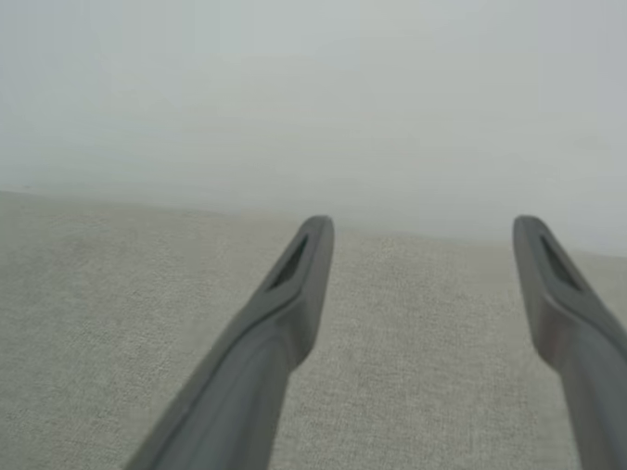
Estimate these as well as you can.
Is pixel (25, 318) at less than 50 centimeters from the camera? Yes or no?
Yes.
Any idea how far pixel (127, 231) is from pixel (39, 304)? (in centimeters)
12.3 centimeters.
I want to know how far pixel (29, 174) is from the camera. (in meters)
0.871 meters.
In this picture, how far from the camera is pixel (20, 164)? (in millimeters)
866 millimeters.
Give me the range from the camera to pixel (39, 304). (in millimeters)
410 millimeters.
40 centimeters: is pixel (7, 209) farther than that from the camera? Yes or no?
Yes.
